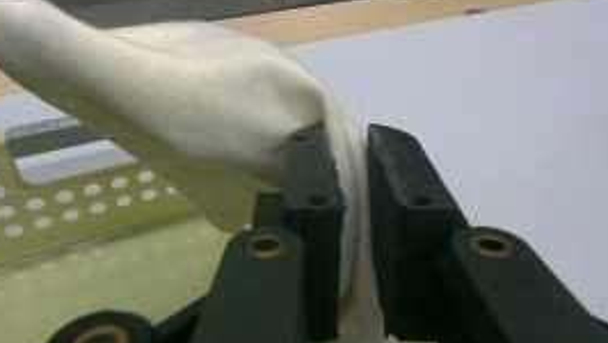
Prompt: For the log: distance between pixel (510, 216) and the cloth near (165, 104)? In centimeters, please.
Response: 30.6

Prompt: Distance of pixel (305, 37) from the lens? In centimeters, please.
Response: 52.2

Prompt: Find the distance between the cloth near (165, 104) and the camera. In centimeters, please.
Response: 10.3

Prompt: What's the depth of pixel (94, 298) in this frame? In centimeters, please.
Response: 27.9

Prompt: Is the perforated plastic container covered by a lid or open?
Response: The container appears to be open, with no lid visible.

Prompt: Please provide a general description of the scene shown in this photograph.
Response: A dark two-jawed gripper is in the foreground, with a cream-coloured piece of fabric between its jaws. To the left is a yellow-green plastic container with rows of round holes and a handle opening. A plain, pale surface lies behind and to the right, with a strip of wood-coloured material along the top.

